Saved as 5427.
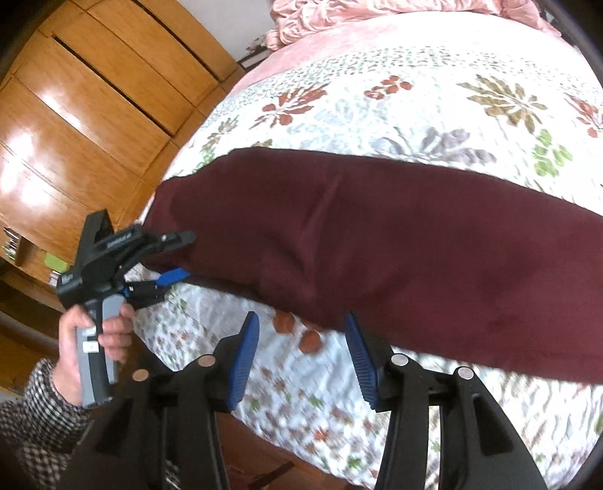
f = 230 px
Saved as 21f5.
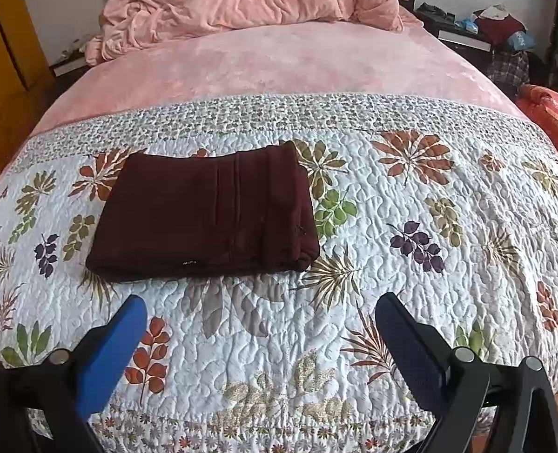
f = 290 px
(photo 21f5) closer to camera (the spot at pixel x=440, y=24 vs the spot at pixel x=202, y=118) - the spot at pixel x=202, y=118
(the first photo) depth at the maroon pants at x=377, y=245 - 0.18 meters
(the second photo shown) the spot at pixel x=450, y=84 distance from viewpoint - 0.67 meters
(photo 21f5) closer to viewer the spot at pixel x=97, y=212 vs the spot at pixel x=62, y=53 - the spot at pixel x=97, y=212
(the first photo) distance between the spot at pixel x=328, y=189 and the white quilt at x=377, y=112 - 0.15 meters
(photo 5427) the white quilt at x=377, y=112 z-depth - 0.25 meters
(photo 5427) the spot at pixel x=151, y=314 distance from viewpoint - 0.29 meters
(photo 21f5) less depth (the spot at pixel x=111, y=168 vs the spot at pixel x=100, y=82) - the spot at pixel x=111, y=168
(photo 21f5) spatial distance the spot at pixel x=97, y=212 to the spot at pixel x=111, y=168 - 0.12 meters
